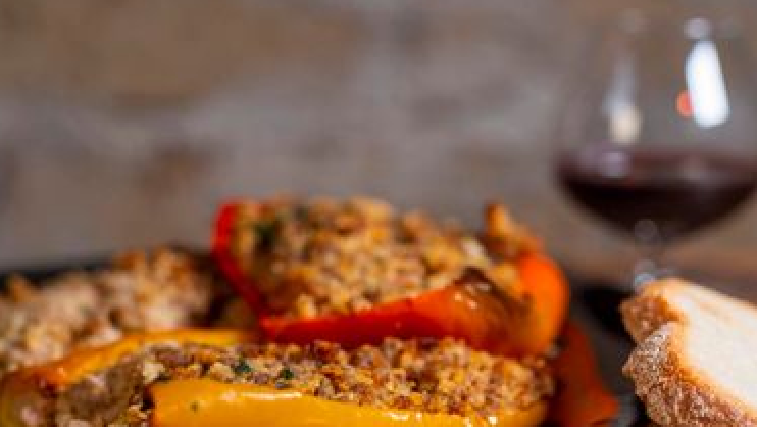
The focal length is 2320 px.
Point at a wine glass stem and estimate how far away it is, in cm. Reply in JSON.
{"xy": [649, 256], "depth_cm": 92.1}
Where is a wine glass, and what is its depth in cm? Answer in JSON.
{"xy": [662, 131], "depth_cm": 87.5}
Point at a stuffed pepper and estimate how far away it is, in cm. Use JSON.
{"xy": [268, 407], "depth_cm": 60.3}
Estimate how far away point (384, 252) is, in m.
0.697
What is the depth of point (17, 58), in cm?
109.6
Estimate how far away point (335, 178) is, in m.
1.144
